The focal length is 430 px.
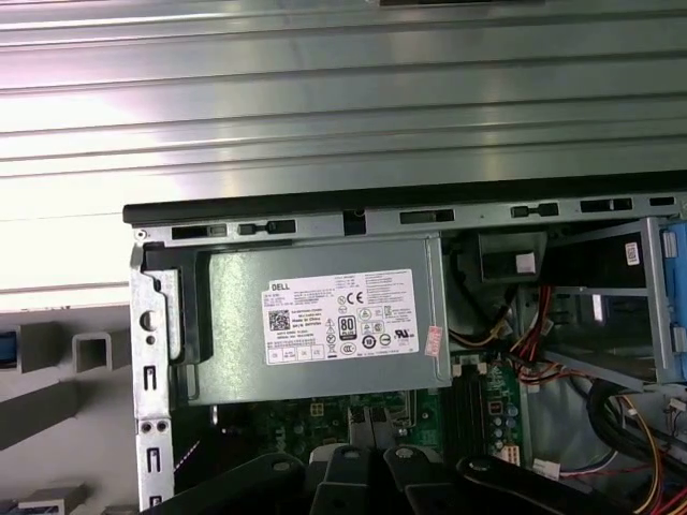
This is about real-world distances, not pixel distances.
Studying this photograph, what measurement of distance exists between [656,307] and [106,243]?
1.324 feet

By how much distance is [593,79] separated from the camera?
390 millimetres

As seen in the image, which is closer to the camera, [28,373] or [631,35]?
[28,373]

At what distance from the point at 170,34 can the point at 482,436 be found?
44.6cm

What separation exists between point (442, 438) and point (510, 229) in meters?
0.211

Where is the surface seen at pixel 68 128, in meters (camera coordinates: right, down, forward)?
(-0.248, -0.121, 0.377)

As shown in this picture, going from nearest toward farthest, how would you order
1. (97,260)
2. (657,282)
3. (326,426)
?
(657,282) → (326,426) → (97,260)

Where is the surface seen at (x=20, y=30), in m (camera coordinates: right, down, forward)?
(-0.292, -0.210, 0.381)

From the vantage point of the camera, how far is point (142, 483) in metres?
0.195

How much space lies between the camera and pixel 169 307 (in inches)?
7.93

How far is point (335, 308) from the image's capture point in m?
0.216

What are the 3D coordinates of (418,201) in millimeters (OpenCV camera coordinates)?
(37, -31, 210)

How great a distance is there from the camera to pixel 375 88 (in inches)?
15.14

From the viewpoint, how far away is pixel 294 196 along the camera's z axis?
0.208m

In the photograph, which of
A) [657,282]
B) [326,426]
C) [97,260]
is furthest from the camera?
[97,260]

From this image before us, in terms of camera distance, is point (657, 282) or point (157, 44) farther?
point (157, 44)

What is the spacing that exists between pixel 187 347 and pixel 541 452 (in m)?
0.320

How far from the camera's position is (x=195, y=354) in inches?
8.05

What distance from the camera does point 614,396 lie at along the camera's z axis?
321 mm

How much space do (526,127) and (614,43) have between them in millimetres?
118

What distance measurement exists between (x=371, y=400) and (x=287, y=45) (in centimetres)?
32.3

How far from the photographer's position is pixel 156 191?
376 mm

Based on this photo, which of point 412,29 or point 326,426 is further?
point 412,29
